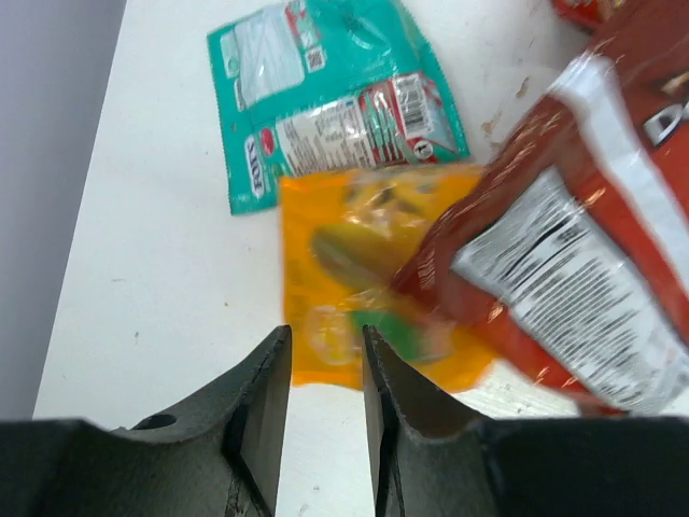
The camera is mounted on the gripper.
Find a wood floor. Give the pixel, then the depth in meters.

I can't find the wood floor in this picture.

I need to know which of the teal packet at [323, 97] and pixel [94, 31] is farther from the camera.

pixel [94, 31]

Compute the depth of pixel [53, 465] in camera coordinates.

about 0.031 meters

